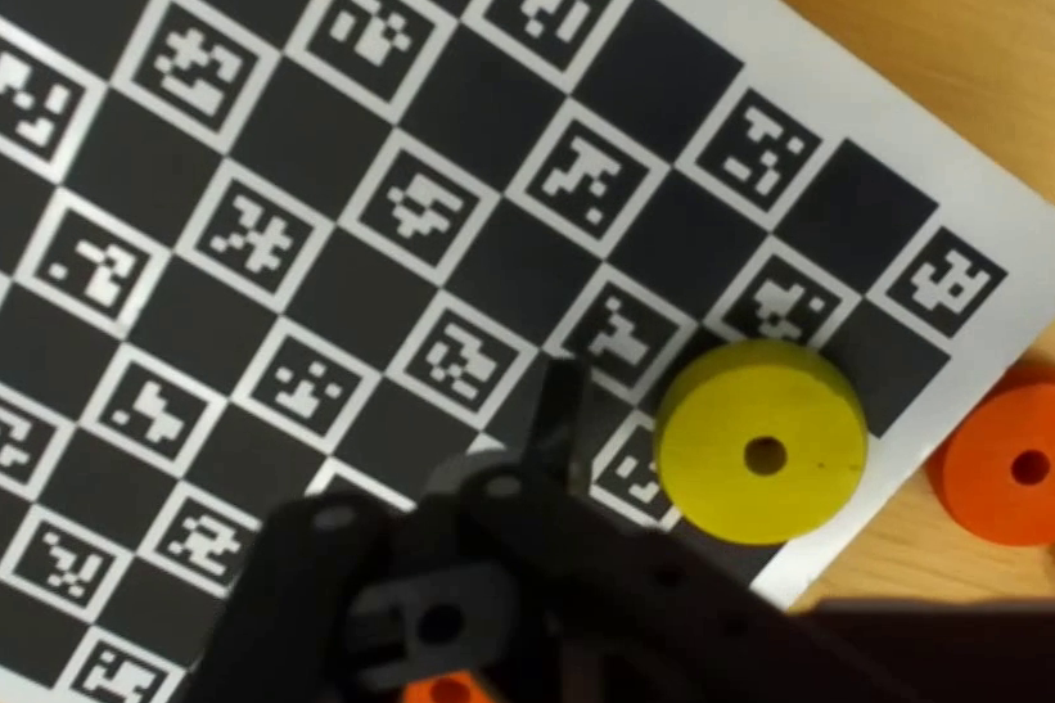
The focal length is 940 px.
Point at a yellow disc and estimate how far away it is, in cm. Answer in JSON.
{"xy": [760, 435], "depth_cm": 16.1}
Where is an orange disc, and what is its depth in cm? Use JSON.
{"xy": [1022, 496], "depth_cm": 18.3}
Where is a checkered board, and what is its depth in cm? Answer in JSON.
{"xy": [337, 124], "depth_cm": 15.0}
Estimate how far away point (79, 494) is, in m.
0.174
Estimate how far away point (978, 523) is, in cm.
18.5
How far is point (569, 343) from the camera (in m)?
0.164
